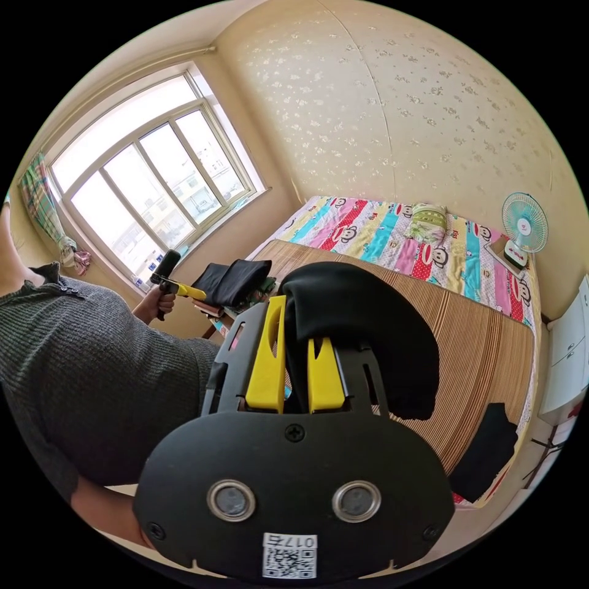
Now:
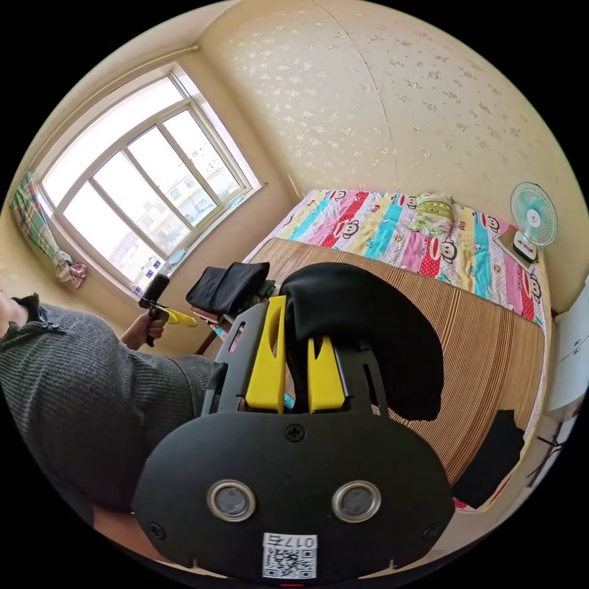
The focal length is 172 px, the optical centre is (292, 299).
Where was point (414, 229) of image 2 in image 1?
[408, 236]
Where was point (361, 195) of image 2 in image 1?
[360, 203]
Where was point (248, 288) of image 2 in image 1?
[251, 283]
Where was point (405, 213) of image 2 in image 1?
[401, 221]
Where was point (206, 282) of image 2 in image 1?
[208, 277]
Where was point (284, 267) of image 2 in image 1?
[284, 267]
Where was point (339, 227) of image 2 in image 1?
[338, 232]
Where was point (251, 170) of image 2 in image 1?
[257, 173]
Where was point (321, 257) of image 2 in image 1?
[320, 258]
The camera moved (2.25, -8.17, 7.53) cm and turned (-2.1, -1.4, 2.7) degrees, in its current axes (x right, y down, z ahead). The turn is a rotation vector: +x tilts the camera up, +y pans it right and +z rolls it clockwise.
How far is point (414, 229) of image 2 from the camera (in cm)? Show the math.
Same point in image 1: (408, 236)
Lens distortion: too large to triangulate
Depth by eye ≈ 132.8 cm
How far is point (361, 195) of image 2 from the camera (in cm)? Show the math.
Same point in image 1: (360, 203)
Lens distortion: too large to triangulate
Depth by eye ≈ 190.5 cm
